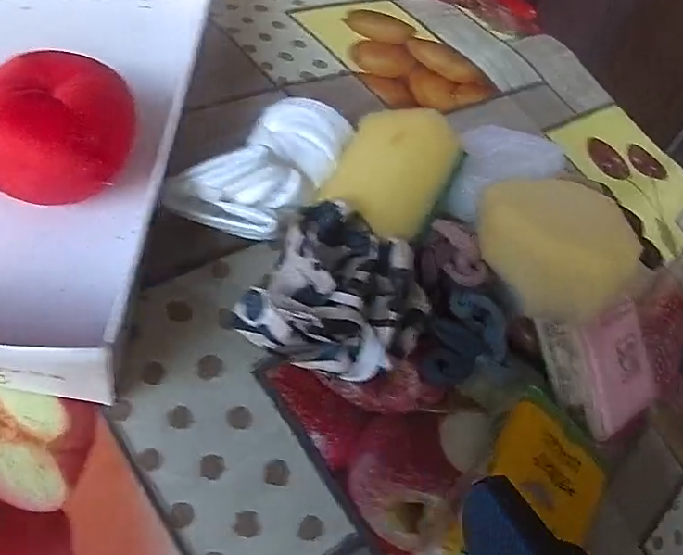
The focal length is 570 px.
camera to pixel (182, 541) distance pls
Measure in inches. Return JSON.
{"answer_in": 6}

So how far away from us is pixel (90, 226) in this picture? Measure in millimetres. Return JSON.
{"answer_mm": 207}

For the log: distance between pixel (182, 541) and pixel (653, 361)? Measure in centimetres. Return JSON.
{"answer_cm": 25}

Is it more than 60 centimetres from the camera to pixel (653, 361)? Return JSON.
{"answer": false}

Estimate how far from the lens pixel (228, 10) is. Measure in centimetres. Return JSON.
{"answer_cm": 34}

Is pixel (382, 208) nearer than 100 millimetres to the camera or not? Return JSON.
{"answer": false}

